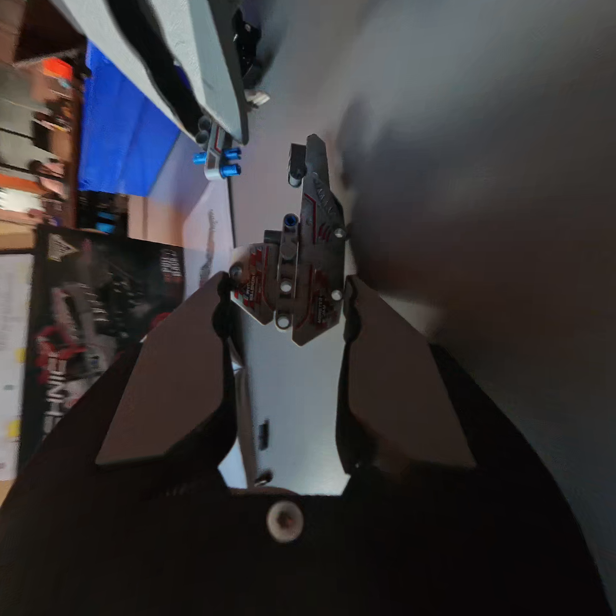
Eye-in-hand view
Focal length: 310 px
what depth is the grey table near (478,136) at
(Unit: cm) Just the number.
11.4
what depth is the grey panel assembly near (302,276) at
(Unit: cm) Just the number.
13.9
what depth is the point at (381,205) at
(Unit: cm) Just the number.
14.5
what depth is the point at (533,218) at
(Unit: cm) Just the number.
10.0
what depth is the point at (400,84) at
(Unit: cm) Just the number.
14.0
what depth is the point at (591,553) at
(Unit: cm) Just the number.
8.7
